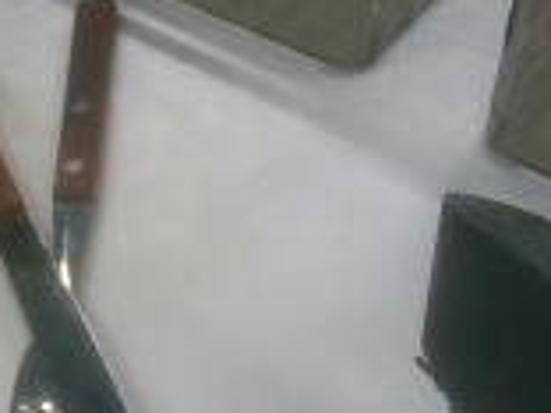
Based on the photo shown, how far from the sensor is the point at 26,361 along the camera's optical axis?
7.87 inches

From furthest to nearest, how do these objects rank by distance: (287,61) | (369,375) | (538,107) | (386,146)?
(287,61), (386,146), (538,107), (369,375)

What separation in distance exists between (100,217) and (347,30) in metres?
0.10

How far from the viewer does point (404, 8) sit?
0.879 feet

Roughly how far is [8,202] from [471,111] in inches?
5.76

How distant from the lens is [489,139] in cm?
24.5

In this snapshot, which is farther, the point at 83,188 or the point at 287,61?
the point at 287,61

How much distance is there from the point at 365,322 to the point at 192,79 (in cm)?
11.0

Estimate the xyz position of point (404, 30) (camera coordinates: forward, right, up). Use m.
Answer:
(0.280, 0.043, 0.062)

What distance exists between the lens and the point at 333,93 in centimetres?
26.3

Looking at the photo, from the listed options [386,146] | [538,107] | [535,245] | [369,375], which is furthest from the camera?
[386,146]

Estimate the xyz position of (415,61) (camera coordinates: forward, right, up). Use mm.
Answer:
(271, 45, 49)

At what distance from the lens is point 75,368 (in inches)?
7.74

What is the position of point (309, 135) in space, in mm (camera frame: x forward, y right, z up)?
(252, 9, 23)

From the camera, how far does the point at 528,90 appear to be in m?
0.22

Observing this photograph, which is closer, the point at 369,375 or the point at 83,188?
the point at 369,375

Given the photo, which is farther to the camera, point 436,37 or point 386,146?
point 436,37

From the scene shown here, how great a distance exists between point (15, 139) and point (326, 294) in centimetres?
11.9

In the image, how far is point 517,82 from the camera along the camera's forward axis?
0.22 metres

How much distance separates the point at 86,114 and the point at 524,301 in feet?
0.61

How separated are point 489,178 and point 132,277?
107mm

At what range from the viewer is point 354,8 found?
24.7cm

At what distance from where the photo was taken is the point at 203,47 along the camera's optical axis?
28.0 centimetres
